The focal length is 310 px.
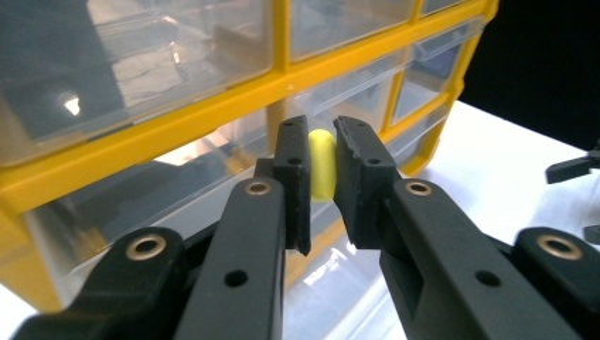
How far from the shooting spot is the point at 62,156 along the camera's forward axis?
10.2cm

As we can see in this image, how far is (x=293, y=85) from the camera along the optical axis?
0.157 meters

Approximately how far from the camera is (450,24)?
249 mm

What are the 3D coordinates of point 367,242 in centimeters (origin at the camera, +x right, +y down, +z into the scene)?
(2.1, 2.2, 9.3)

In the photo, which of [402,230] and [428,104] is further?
[428,104]

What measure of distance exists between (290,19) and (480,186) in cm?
37.6

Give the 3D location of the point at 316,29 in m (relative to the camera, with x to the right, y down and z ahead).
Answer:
(0.009, -0.074, 0.160)

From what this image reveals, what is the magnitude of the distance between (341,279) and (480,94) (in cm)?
80.5

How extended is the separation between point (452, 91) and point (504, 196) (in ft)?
0.538

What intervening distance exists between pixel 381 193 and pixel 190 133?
8.2 centimetres

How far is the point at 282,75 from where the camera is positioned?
152 mm

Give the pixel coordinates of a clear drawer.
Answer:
(170,170)

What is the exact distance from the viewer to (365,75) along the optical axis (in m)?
0.204

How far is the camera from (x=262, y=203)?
2.88 inches

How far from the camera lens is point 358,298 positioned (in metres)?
0.287

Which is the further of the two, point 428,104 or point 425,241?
point 428,104

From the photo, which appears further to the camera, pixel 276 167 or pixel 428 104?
pixel 428 104

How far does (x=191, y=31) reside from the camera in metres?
0.118
